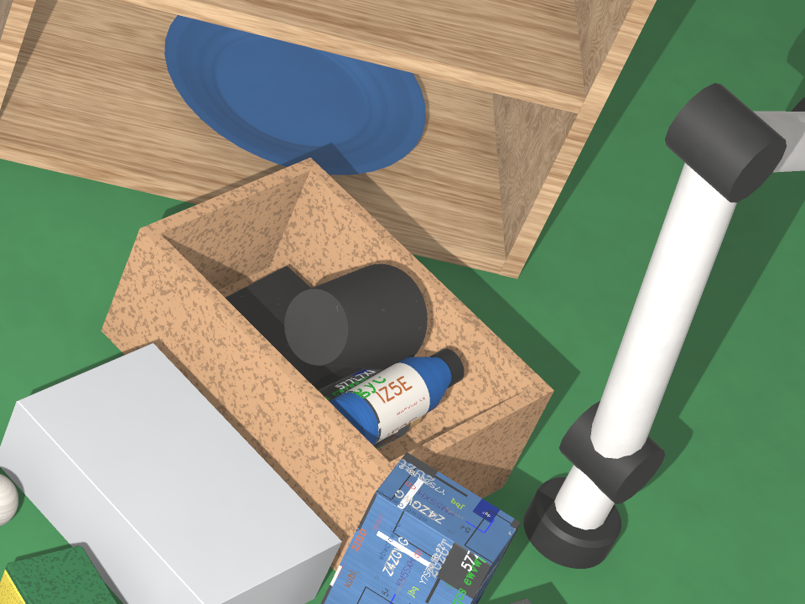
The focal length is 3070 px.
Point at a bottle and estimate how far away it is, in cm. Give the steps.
Position in the image: (399, 394)
Edges: (387, 367), (417, 419)
Span in the image = √((417 - 387)² + (419 - 367)²) = 60 px
True span ≈ 4.8 cm
Depth = focal length × true span / span in the image = 3070 × 4.8 / 60 = 245.6 cm
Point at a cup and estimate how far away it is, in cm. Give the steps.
Position in the image: (358, 320)
Edges: (292, 350), (424, 299)
Span in the image = √((424 - 292)² + (350 - 299)²) = 142 px
True span ≈ 12.1 cm
Depth = focal length × true span / span in the image = 3070 × 12.1 / 142 = 261.6 cm
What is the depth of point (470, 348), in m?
2.53
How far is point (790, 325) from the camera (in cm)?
285.8
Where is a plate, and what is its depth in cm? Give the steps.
Position in the image: (294, 98)
Edges: (169, 75), (420, 137)
Span in the image = √((420 - 169)² + (137 - 75)²) = 259 px
True span ≈ 23.8 cm
Depth = focal length × true span / span in the image = 3070 × 23.8 / 259 = 282.1 cm
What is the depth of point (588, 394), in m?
2.69
